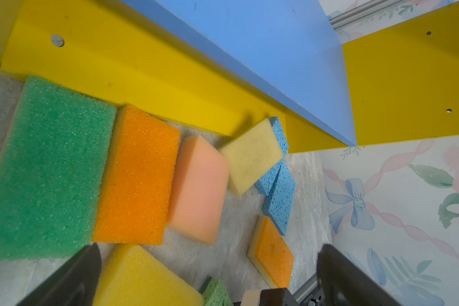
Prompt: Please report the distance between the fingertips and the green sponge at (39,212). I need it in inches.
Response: 5.1 in, roughly.

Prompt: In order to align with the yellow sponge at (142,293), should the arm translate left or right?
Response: Pretty sure it's left.

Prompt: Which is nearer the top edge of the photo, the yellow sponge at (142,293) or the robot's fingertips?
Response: The robot's fingertips are closer to the top edge than the yellow sponge at (142,293).

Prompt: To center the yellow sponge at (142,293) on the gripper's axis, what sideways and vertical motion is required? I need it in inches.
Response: It's 2.2 in left and 4.9 in down.

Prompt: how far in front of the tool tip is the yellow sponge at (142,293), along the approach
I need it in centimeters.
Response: Around 5.6 cm to go.

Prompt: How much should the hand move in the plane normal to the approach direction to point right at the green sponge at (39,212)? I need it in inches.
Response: Move 4.5 in left and 1.2 in down.

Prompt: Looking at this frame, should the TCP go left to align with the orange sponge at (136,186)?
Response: Yes.

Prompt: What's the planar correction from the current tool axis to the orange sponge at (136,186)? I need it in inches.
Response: Shift 2.6 in left and 2.2 in down.

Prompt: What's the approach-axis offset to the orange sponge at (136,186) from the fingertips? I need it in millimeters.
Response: Looks like 106 mm.

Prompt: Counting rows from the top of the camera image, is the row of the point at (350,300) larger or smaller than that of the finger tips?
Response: The row number is larger for the point at (350,300).

